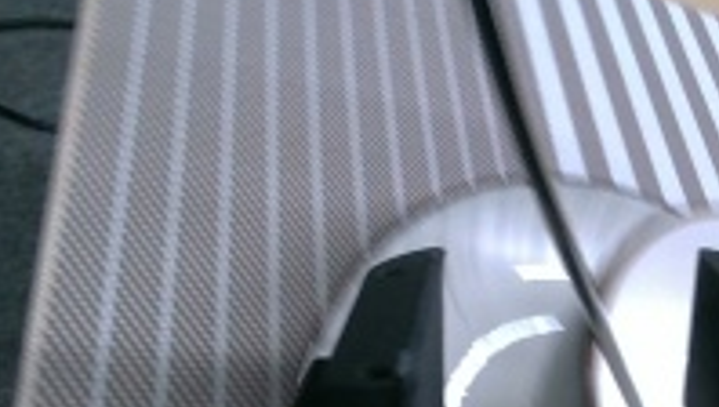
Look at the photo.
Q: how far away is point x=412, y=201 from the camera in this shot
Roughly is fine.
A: 0.25 m.
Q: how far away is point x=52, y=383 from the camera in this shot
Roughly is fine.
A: 0.18 m.
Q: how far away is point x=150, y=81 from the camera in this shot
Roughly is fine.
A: 0.25 m.
